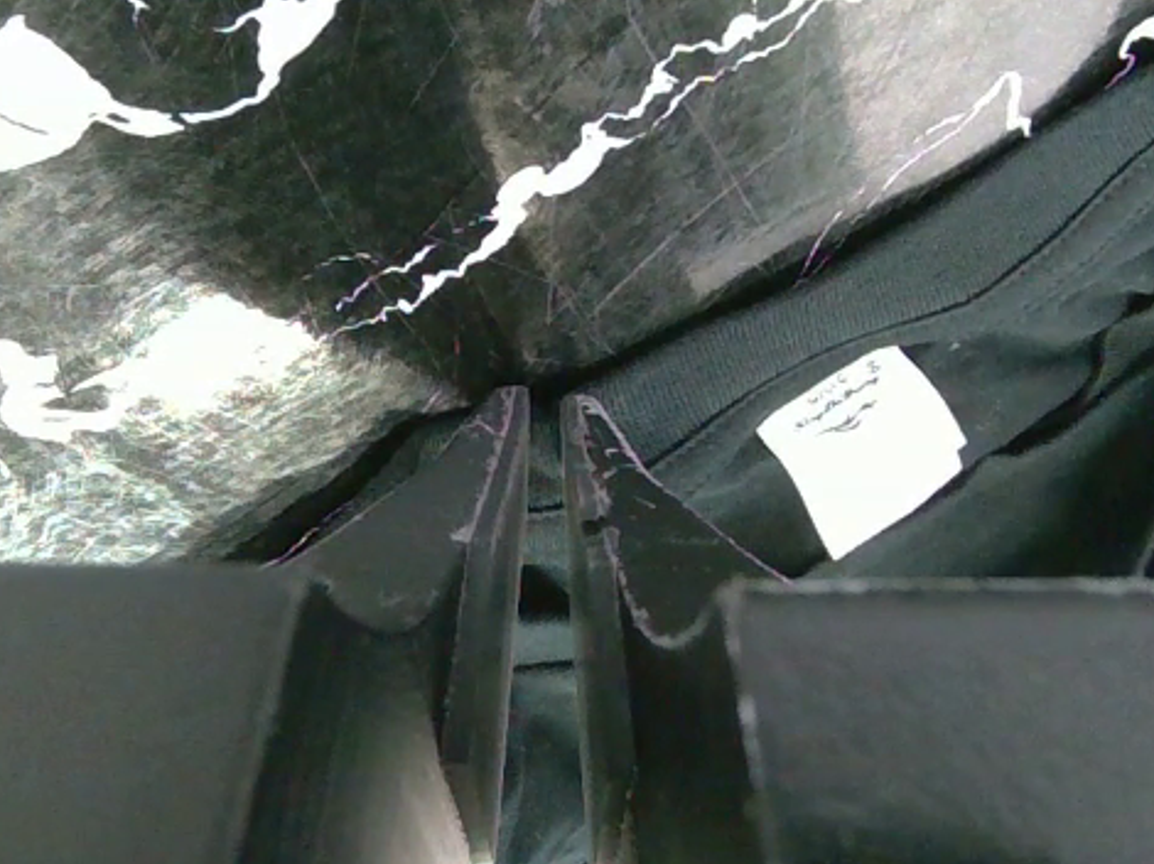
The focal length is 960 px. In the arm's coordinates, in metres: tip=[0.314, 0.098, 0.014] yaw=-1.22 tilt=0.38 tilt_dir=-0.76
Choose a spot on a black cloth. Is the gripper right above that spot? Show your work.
Black cloth: at (1113, 295)
Where the gripper would land: (530, 396)
Gap right in the picture ≈ 0.117 m
Gap up in the picture ≈ -0.007 m, after correcting for the viewing angle (in raw pixels, the point is above the landing spot)
Picture right, in the arm's axes = (cos(yaw), sin(yaw)) = (cos(-1.22), sin(-1.22)) = (0.344, -0.939)
Picture up, in the arm's axes = (-sin(yaw), cos(yaw)) = (0.939, 0.344)
Move = gap right · picture right + gap up · picture up = 0.117 · (0.344, -0.939) + (-0.007) · (0.939, 0.344) = (0.034, -0.112) m
Goal = tip + move = (0.314, 0.098) + (0.034, -0.112) = (0.348, -0.014) m
Distance to move = √(0.034² + (-0.112)²) = 0.117 m
Lined up (within 0.02 m)? 0.117 ≥ 0.02, so no
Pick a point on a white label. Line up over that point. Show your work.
White label: at (872, 440)
Where the gripper would land: (530, 396)
Gap right in the picture ≈ 0.059 m
Gap up in the picture ≈ -0.016 m
Picture right, in the arm's axes = (cos(yaw), sin(yaw)) = (cos(-1.22), sin(-1.22)) = (0.344, -0.939)
Picture up, in the arm's axes = (-sin(yaw), cos(yaw)) = (0.939, 0.344)
Move = gap right · picture right + gap up · picture up = 0.059 · (0.344, -0.939) + (-0.016) · (0.939, 0.344) = (0.005, -0.061) m
Goal = tip + move = (0.314, 0.098) + (0.005, -0.061) = (0.319, 0.037) m
Distance to move = √(0.005² + (-0.061)²) = 0.061 m
Lined up before moving (within 0.02 m)? 0.061 ≥ 0.02, so no
